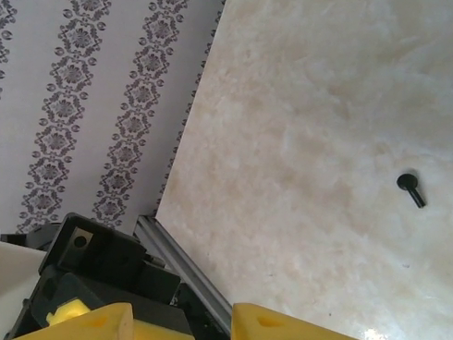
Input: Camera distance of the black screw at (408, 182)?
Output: approx. 12.6 inches
